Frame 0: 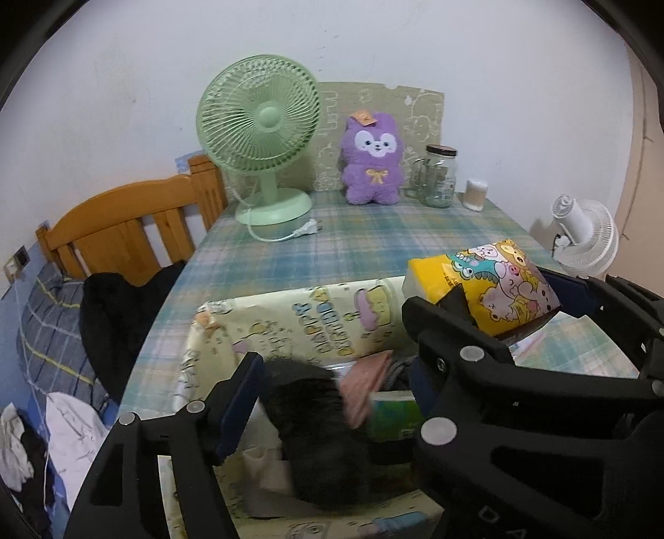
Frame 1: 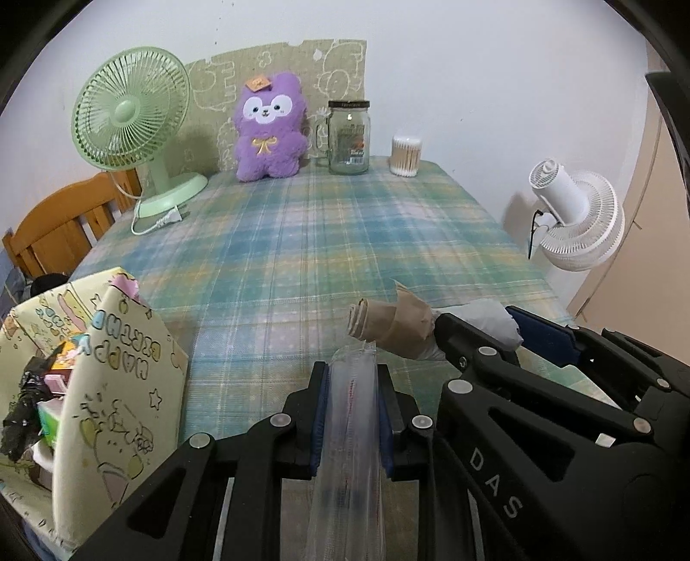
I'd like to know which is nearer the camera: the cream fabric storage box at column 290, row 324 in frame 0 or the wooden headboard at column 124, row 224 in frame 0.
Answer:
cream fabric storage box
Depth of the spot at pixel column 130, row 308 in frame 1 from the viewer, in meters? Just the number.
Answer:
0.112
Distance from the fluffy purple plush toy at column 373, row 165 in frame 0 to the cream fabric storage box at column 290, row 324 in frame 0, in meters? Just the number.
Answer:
0.433
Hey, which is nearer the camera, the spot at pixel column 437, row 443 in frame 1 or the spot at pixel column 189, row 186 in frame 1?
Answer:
spot at pixel column 437, row 443 in frame 1
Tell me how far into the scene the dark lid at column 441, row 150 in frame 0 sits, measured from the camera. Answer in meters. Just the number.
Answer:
0.452
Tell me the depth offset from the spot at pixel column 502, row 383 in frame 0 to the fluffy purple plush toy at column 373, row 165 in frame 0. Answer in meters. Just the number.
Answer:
0.439
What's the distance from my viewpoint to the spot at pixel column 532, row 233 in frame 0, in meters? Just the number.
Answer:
0.721
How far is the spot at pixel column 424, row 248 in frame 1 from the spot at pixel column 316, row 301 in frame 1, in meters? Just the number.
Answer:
0.139
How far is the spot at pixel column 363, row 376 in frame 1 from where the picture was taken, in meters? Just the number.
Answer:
0.104
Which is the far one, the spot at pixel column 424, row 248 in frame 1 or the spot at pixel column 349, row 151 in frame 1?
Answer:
spot at pixel column 349, row 151 in frame 1
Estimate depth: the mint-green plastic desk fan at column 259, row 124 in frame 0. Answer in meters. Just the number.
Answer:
0.319
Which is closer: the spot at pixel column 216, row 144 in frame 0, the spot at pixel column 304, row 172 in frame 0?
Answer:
spot at pixel column 216, row 144 in frame 0
